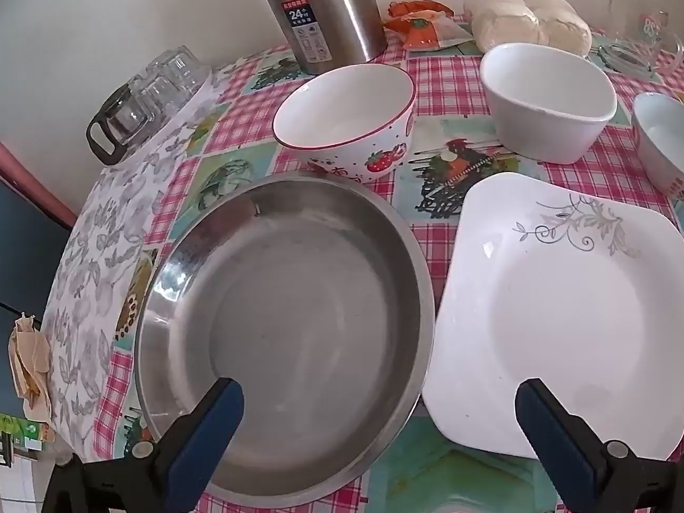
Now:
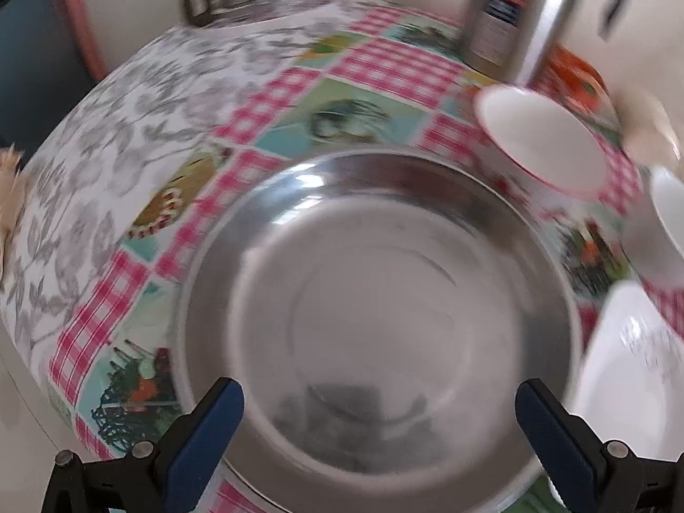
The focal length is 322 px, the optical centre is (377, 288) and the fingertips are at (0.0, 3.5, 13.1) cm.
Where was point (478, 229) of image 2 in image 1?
[323, 214]
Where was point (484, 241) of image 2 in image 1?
[332, 220]
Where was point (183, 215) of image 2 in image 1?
[139, 310]
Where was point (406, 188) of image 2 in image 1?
[260, 215]
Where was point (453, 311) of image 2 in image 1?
[325, 290]
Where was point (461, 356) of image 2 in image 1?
[336, 324]
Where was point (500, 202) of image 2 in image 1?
[320, 184]
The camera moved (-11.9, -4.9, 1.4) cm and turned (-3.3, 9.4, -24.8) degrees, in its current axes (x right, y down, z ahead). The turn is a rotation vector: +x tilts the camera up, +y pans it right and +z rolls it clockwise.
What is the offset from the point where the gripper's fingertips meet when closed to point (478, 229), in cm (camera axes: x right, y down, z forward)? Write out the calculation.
Same point in image 1: (323, 214)
Lens distortion: small
With the camera's turn undone = (323, 214) rotated by (3.3, -9.4, 24.8) degrees = (310, 164)
Parallax in x = 310 - 478 = -168 px
Pixels from centre = 310 - 377 = -67 px
Depth = (focal length * move right - pixels from centre * move ahead) / parallax = (322 * (-11.9) - (-67) * 1.4) / (-168) = (-3831.8 - (-93.8)) / (-168) = -3738 / (-168) = 22.2 cm
Right of the camera ≈ 7.3 cm
Down from the camera ≈ -4.3 cm
From the fingertips = (right, down, depth) - fingertips = (7.3, -4.3, 22.2) - (0.0, 3.5, 13.1) = (7.3, -7.8, 9.1) cm
Between the fingers? no
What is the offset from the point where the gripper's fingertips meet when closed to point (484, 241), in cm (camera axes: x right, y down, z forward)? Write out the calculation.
Same point in image 1: (332, 220)
Lens distortion: small
With the camera's turn undone = (332, 220) rotated by (3.3, -9.4, 24.8) degrees = (316, 174)
Parallax in x = 316 - 484 = -168 px
Pixels from centre = 316 - 377 = -61 px
Depth = (focal length * move right - pixels from centre * move ahead) / parallax = (322 * (-11.9) - (-61) * 1.4) / (-168) = (-3831.8 - (-85.4)) / (-168) = -3746.4 / (-168) = 22.3 cm
Right of the camera ≈ 7.8 cm
Down from the camera ≈ -3.4 cm
From the fingertips = (right, down, depth) - fingertips = (7.8, -3.4, 22.3) - (0.0, 3.5, 13.1) = (7.8, -6.9, 9.2) cm
Between the fingers? no
